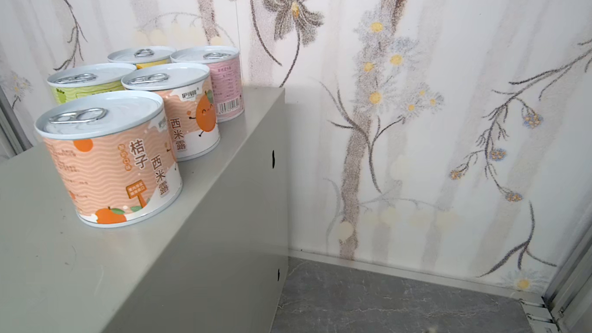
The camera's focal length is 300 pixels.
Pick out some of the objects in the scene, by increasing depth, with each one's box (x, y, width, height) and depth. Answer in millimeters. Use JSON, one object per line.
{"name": "orange tin can", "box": [36, 91, 146, 137], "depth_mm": 171}
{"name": "white can lid", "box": [35, 91, 128, 49], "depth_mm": 194}
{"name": "orange tin can", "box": [121, 63, 99, 98], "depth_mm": 239}
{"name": "white can lid", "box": [121, 63, 89, 28], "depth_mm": 264}
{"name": "white can lid", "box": [47, 63, 89, 24], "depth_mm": 277}
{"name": "pink tin can", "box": [171, 46, 73, 76], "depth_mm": 303}
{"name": "white can lid", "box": [171, 45, 69, 19], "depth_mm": 329}
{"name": "white can lid", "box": [108, 46, 68, 18], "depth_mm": 343}

